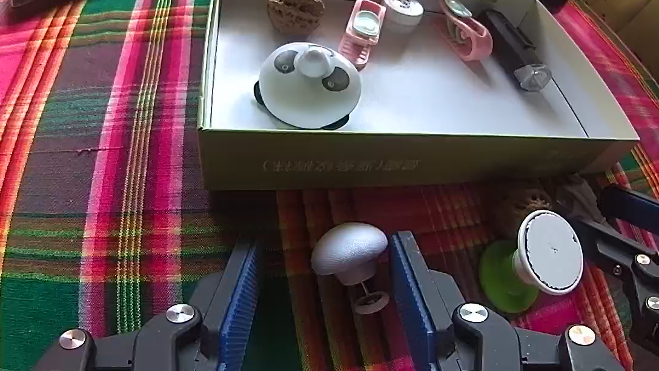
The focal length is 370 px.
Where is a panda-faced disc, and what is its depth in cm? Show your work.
Position in the image: (310, 83)
Opposite edges: (260, 70), (357, 104)
Size in the image = √((357 − 260)² + (104 − 70)²) = 103 px
True size ≈ 4.5 cm
Distance = focal length × true size ÷ size in the image = 370 × 4.5 ÷ 103 = 16.2 cm
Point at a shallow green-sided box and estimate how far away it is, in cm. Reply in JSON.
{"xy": [386, 162], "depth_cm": 13.6}
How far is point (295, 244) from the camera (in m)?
0.132
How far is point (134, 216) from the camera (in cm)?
12.5
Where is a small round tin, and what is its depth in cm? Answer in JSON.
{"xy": [402, 11], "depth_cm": 20.9}
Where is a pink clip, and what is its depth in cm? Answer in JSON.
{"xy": [364, 30], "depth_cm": 18.1}
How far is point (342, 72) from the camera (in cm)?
16.0
